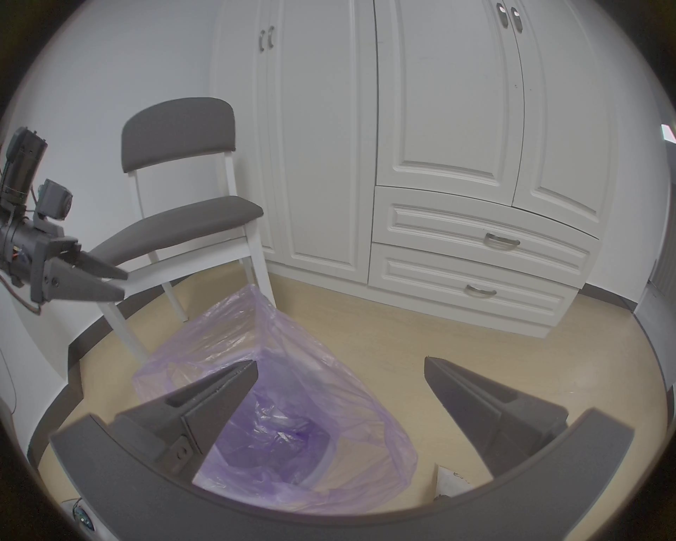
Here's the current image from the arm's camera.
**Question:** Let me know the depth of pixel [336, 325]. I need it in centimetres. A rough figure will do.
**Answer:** 63

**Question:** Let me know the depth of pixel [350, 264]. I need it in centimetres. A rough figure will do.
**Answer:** 69

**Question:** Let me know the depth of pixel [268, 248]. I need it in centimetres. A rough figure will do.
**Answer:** 84

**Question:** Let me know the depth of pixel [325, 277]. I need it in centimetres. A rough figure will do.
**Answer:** 79

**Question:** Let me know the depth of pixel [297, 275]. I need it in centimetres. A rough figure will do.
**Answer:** 86

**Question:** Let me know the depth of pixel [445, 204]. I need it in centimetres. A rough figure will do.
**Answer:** 45

